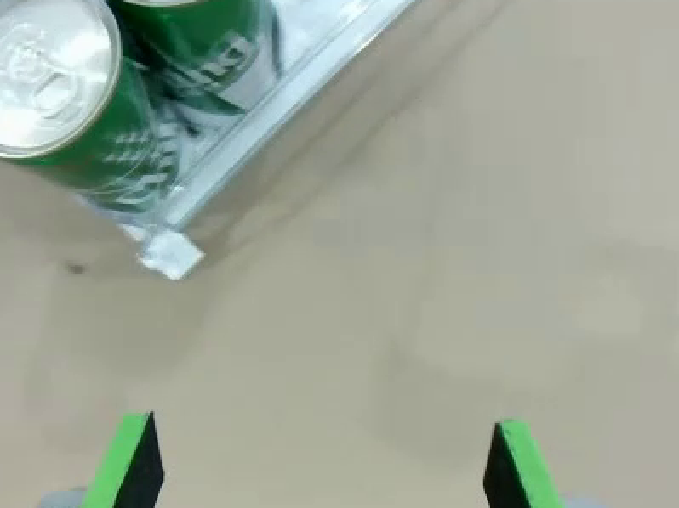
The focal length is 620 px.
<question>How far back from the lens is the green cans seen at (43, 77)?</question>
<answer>Approximately 5.7 inches.</answer>
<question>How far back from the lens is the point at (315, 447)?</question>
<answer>Approximately 11.3 inches.</answer>
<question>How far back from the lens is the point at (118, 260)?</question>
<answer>Approximately 11.2 inches.</answer>
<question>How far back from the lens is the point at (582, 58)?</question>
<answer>Approximately 12.0 inches.</answer>
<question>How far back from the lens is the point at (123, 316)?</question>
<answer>Approximately 11.2 inches.</answer>
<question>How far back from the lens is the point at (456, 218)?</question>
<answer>Approximately 11.7 inches.</answer>
